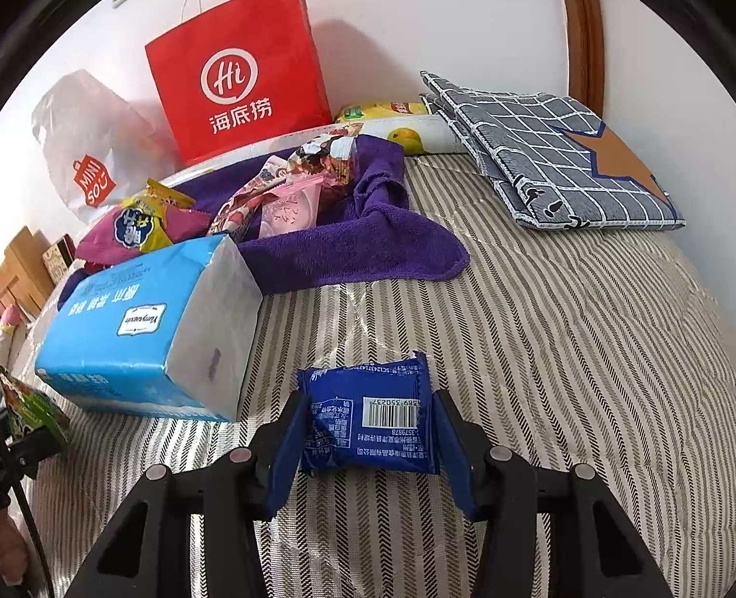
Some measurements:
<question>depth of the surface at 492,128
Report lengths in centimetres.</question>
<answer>22.7 cm</answer>
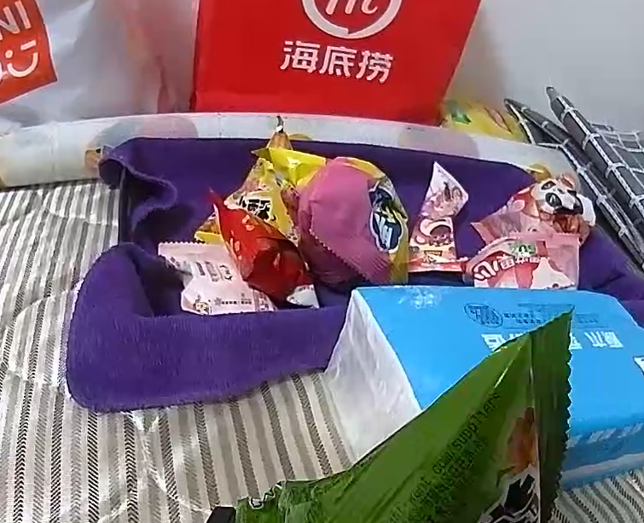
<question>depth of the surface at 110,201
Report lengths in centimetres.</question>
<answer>35.3 cm</answer>
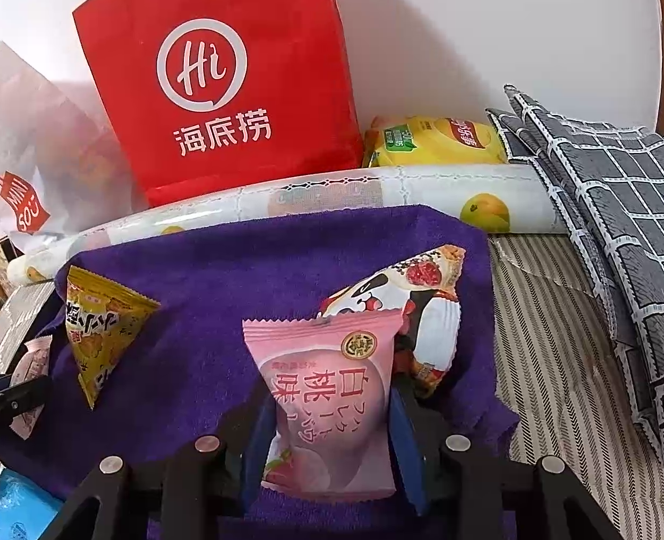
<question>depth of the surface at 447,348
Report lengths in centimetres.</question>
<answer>10.9 cm</answer>
